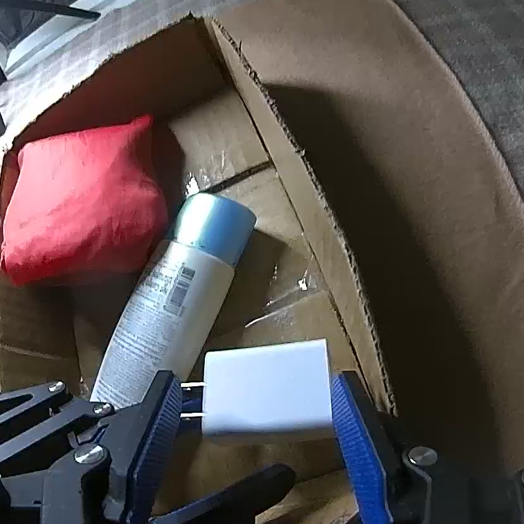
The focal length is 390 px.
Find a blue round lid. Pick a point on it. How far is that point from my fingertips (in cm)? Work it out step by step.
Where the fingertips would meet: at (257, 387), depth: about 12.9 cm
Blue round lid: at (215, 225), depth: about 18.2 cm
Forward = object depth - fingertip depth = 18.2 - 12.9 = 5.3 cm
Right of the fingertips: about -1.9 cm
Down from the fingertips: about -6.2 cm
Total distance = sqrt(forward^2 + right^2 + down^2) = sqrt(5.3^2 + (-1.9)^2 + (-6.2)^2) = 8.4 cm
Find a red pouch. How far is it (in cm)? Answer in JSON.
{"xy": [86, 208], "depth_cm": 18.2}
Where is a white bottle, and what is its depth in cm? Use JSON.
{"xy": [170, 313], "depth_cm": 17.3}
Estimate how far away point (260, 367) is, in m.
0.13
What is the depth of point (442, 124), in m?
0.19
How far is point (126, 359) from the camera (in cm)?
17.3
